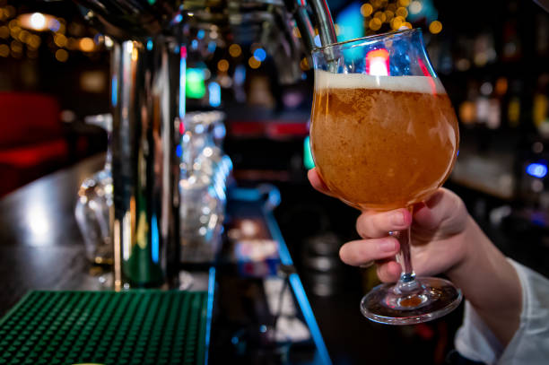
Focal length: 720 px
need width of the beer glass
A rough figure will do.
9 centimeters

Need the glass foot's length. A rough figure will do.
6 centimeters

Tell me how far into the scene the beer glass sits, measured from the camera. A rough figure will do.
43 centimeters

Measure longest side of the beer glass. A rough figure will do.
18 centimeters

